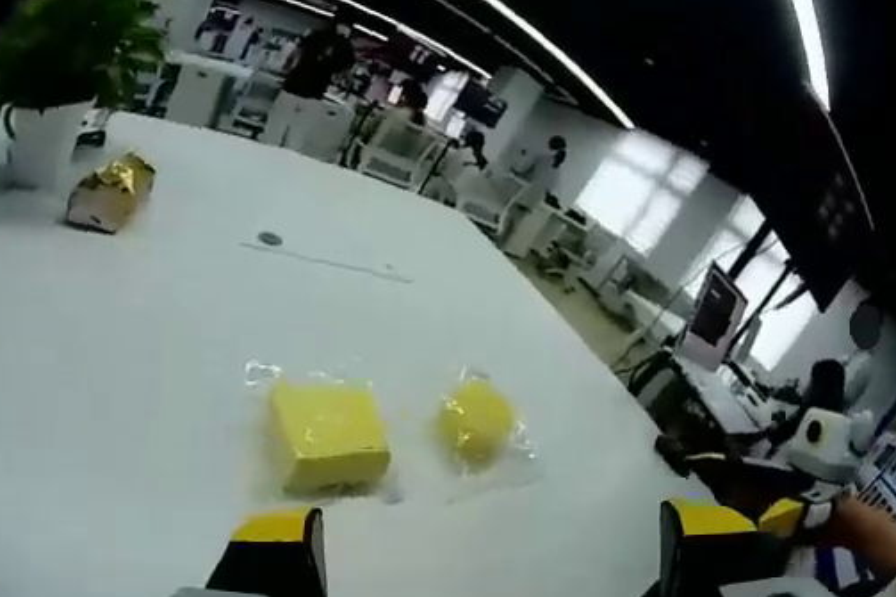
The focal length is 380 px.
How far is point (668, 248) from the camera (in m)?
4.77
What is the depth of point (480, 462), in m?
0.38
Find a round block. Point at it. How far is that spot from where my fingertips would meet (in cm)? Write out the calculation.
Where the fingertips would meet: pixel (486, 481), depth ≈ 12.4 cm
Round block: pixel (480, 419), depth ≈ 37.2 cm
Forward = object depth - fingertip depth = 37.2 - 12.4 = 24.8 cm
Right of the fingertips ≈ -1.1 cm
Down from the fingertips ≈ 3.3 cm
Straight-line distance = √(forward² + right² + down²) = √(24.8² + (-1.1)² + 3.3²) = 25.0 cm
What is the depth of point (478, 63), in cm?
561.9
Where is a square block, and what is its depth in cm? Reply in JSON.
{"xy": [326, 433], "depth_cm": 24.8}
